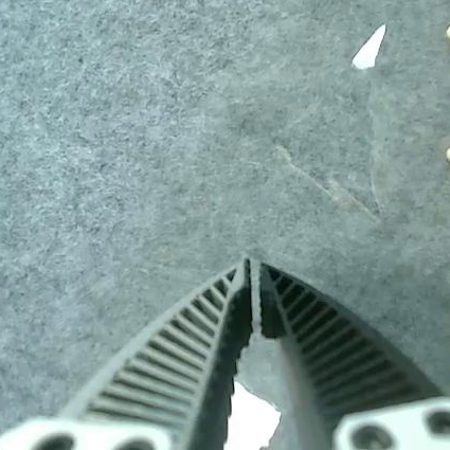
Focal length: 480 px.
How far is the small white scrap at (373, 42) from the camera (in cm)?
15.4
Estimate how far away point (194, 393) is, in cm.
8.7
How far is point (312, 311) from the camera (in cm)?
10.7
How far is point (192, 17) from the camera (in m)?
0.167
